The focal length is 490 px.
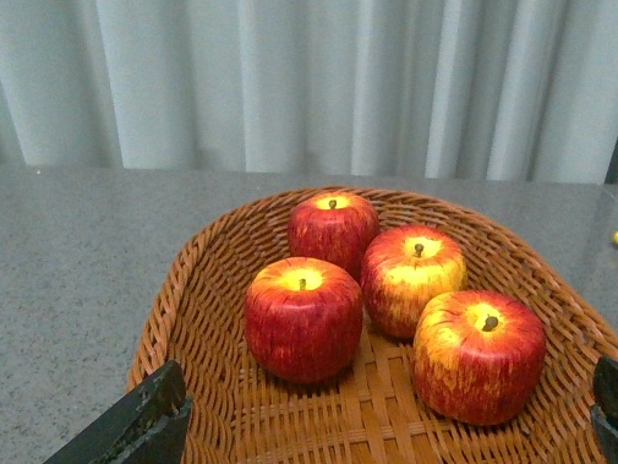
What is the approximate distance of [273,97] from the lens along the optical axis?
2.060 ft

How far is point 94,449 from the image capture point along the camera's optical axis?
0.071 metres

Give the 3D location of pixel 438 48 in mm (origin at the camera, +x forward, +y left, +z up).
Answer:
(601, -159, 224)

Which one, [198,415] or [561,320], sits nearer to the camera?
[198,415]

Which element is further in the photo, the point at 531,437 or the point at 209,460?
the point at 531,437

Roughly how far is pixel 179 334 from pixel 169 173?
1.426 feet

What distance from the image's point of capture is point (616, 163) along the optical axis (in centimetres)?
64.5

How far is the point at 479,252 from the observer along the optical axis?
36.1 cm

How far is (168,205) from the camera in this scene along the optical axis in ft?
1.859

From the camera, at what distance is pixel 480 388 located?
0.236 m

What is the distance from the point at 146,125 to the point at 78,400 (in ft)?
1.433

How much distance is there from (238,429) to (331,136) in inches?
19.02

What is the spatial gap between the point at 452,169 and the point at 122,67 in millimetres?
439

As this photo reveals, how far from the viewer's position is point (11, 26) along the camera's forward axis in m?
0.617

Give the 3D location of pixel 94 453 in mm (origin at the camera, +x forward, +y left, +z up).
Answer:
(70, 31, -32)

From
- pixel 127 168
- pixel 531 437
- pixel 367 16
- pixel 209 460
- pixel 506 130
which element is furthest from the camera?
pixel 127 168

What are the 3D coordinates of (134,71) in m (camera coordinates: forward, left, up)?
(0.625, 0.215, 0.197)

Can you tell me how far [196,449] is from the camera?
0.714ft

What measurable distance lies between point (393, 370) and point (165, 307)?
142 mm

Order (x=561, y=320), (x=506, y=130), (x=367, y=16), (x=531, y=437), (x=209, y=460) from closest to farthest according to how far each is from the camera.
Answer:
(x=209, y=460)
(x=531, y=437)
(x=561, y=320)
(x=367, y=16)
(x=506, y=130)

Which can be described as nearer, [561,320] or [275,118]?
[561,320]

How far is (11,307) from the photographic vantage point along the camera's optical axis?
387 millimetres

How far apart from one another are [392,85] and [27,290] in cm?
46.4
